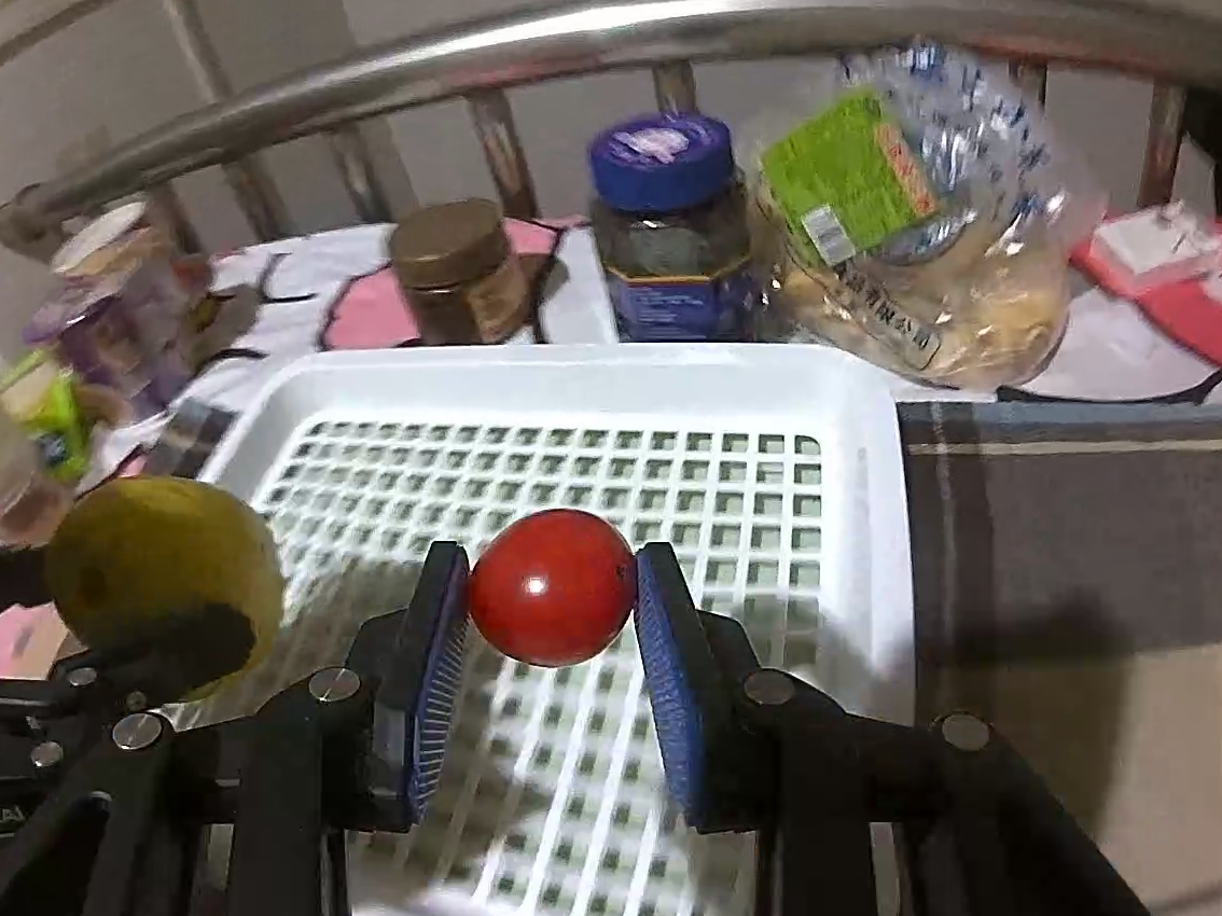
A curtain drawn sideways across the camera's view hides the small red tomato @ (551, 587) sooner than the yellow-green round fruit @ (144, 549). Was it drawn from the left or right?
Right
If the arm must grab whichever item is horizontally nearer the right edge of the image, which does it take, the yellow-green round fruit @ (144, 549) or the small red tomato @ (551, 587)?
The small red tomato
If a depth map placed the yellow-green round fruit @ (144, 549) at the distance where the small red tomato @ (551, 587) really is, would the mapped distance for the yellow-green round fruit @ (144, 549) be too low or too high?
Too low
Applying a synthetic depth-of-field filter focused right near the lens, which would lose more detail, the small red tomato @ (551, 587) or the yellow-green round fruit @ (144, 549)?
The yellow-green round fruit
